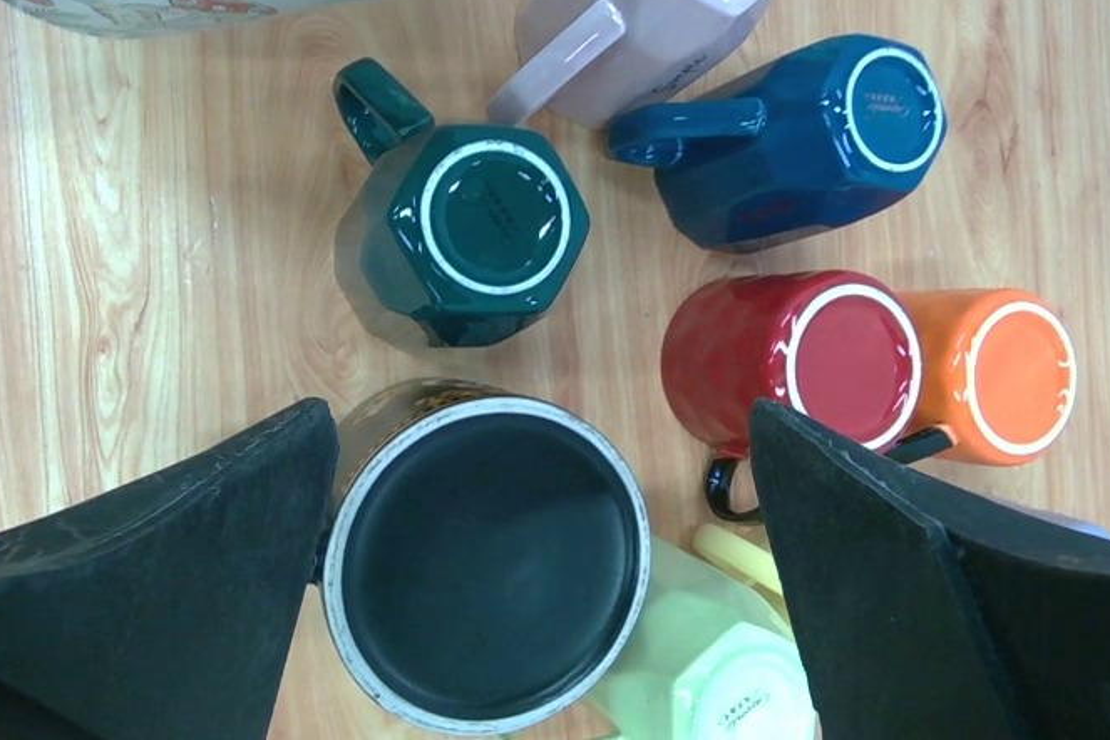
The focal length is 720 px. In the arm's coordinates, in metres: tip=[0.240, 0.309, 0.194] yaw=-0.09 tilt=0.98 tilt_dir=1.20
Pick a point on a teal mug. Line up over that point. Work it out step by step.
Teal mug: at (464, 228)
Where the gripper would land: (446, 405)
Offset right in the image ≈ 0.005 m
Offset up in the image ≈ 0.052 m
Image right, in the arm's axes = (cos(yaw), sin(yaw)) = (cos(-0.09), sin(-0.09)) = (0.996, -0.090)
Image up, in the arm's axes = (-sin(yaw), cos(yaw)) = (0.090, 0.996)
Move = offset right · image right + offset up · image up = 0.005 · (0.996, -0.090) + 0.052 · (0.090, 0.996) = (0.010, 0.051) m
Target = tip + move = (0.240, 0.309) + (0.010, 0.051) = (0.250, 0.360) m
Length of the move = √(0.010² + 0.051²) = 0.052 m
Lined up to begin with (within 0.02 m)? 0.052 ≥ 0.02, so no
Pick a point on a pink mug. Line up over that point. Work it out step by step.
Pink mug: at (642, 7)
Where the gripper would land: (446, 405)
Offset right in the image ≈ 0.074 m
Offset up in the image ≈ 0.138 m
Image right, in the arm's axes = (cos(yaw), sin(yaw)) = (cos(-0.09), sin(-0.09)) = (0.996, -0.090)
Image up, in the arm's axes = (-sin(yaw), cos(yaw)) = (0.090, 0.996)
Move = offset right · image right + offset up · image up = 0.074 · (0.996, -0.090) + 0.138 · (0.090, 0.996) = (0.086, 0.131) m
Target = tip + move = (0.240, 0.309) + (0.086, 0.131) = (0.326, 0.440) m
Length of the move = √(0.086² + 0.131²) = 0.157 m
Lined up to begin with (within 0.02 m)? 0.157 ≥ 0.02, so no
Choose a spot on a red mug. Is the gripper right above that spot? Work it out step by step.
Red mug: at (799, 339)
Where the gripper would land: (446, 405)
Offset right in the image ≈ 0.148 m
Offset up in the image ≈ 0.021 m
Image right, in the arm's axes = (cos(yaw), sin(yaw)) = (cos(-0.09), sin(-0.09)) = (0.996, -0.090)
Image up, in the arm's axes = (-sin(yaw), cos(yaw)) = (0.090, 0.996)
Move = offset right · image right + offset up · image up = 0.148 · (0.996, -0.090) + 0.021 · (0.090, 0.996) = (0.149, 0.008) m
Target = tip + move = (0.240, 0.309) + (0.149, 0.008) = (0.389, 0.317) m
Length of the move = √(0.149² + 0.008²) = 0.149 m
Lined up (within 0.02 m)? 0.149 ≥ 0.02, so no
